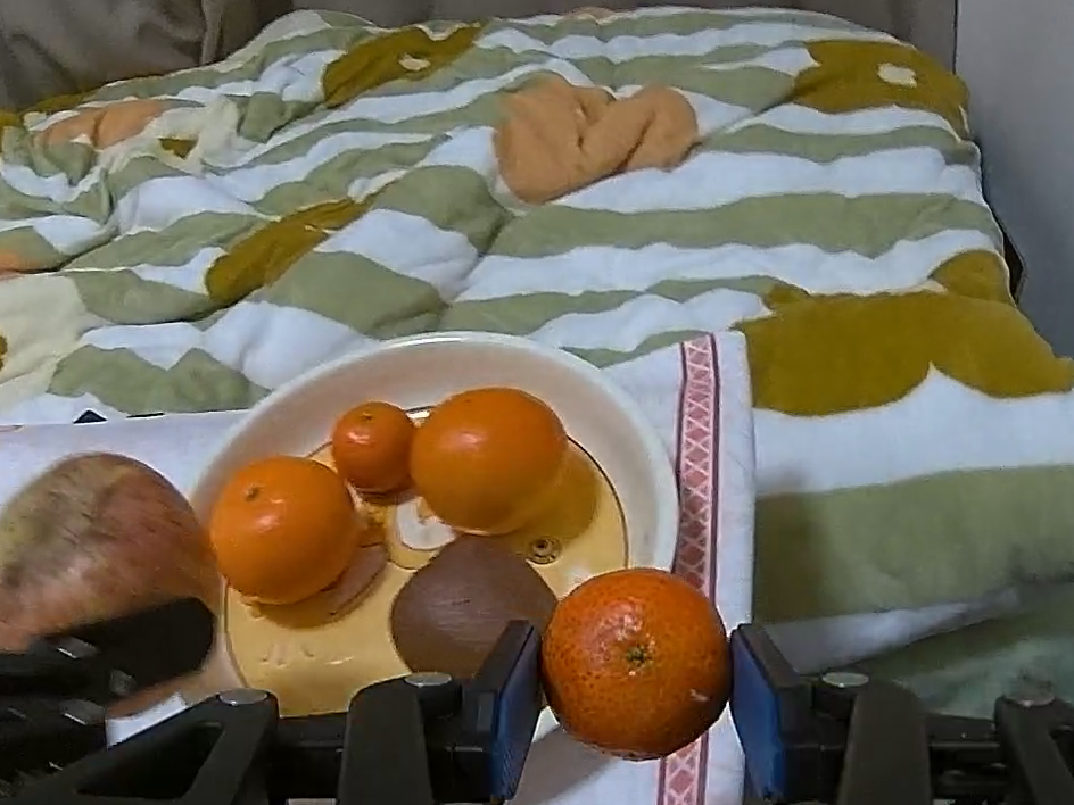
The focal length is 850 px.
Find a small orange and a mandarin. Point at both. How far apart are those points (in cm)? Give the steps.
Small orange: pixel (371, 444), depth ~ 32.6 cm
Mandarin: pixel (635, 661), depth ~ 12.9 cm
Gap across the image ~ 10.8 cm
Depth gap = 32.6 - 12.9 = 19.7 cm
Straight-line distance = sqrt(gap across the image**2 + depth gap**2) = sqrt(10.8**2 + 19.7**2) = 22.5 cm
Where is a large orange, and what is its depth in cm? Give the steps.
Pixel: (488, 462)
Edge pixels: (425, 504), (557, 416)
Size in pixels = sqrt((557 - 425)**2 + (504 - 416)**2) = 159 px
Physical size ~ 5.8 cm
Distance from the camera = focal length * physical size / size in pixels = 850 * 5.8 / 159 = 31.0 cm
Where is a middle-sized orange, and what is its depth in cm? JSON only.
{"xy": [283, 525], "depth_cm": 28.4}
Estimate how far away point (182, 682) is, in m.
0.170
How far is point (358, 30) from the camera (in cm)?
116.9
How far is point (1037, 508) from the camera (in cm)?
43.6
